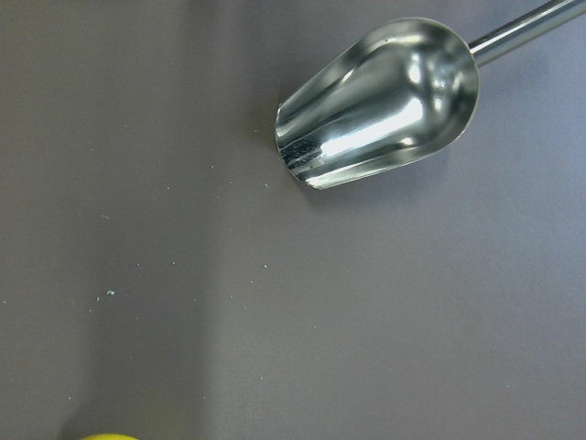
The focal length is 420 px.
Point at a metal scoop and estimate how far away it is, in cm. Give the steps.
Location: (385, 101)
Edge pixels: (392, 23), (466, 126)
Apparent span = sqrt((466 - 392)^2 + (126 - 23)^2) = 127 px
True span: about 8.9 cm
Depth = focal length * true span / apparent span = 420 * 8.9 / 127 = 29.4 cm
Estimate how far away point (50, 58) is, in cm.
32.1
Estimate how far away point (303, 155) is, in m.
0.322
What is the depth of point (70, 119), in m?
0.322
